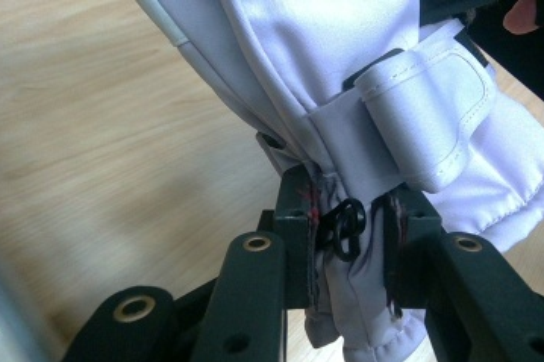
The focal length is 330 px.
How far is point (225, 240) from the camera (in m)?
0.23
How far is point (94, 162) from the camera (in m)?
0.23
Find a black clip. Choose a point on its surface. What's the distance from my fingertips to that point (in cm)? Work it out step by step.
Where the fingertips would meet: at (340, 203), depth ≈ 11.4 cm
Black clip: at (341, 223), depth ≈ 8.9 cm
Forward = object depth - fingertip depth = 8.9 - 11.4 = -2.5 cm
Right of the fingertips ≈ -0.2 cm
Down from the fingertips ≈ 0.4 cm
Distance = √(forward² + right² + down²) = √((-2.5)² + (-0.2)² + 0.4²) = 2.5 cm
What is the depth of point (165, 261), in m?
0.21
